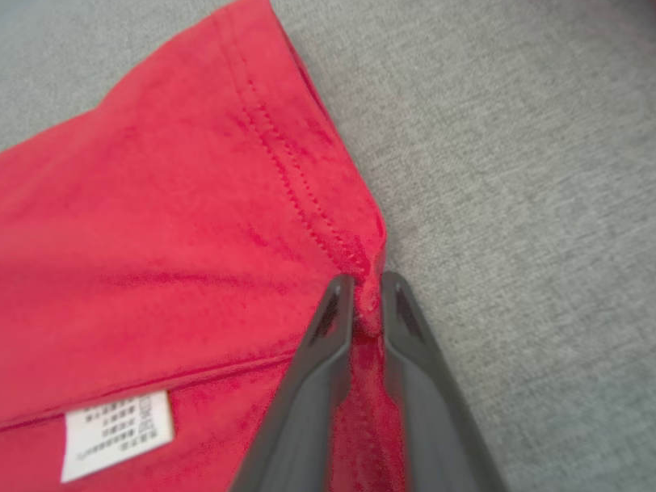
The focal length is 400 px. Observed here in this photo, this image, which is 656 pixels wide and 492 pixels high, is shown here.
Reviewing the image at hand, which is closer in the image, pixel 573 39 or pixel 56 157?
pixel 573 39

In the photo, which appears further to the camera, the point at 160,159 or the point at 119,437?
the point at 160,159

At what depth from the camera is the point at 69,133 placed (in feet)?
0.479

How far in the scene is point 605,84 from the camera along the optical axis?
0.099 meters

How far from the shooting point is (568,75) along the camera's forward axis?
0.103 meters

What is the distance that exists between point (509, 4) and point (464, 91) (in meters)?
0.035

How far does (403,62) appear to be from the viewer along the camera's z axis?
0.397 ft

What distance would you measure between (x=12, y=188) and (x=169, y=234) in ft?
0.243

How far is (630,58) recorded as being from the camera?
100 millimetres

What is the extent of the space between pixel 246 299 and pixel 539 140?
8.5cm

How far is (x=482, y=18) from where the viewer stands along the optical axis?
0.119 m

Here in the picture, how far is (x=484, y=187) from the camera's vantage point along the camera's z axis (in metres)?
0.099

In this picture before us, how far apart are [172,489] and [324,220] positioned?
7.4 centimetres

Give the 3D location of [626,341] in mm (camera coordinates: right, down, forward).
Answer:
(63, 20, 79)

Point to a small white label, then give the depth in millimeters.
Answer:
[117, 447], 99 millimeters

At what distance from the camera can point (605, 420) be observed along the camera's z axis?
76 millimetres

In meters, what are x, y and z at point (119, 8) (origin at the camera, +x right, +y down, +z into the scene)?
(-0.097, -0.110, 0.188)

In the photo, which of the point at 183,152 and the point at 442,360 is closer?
the point at 442,360
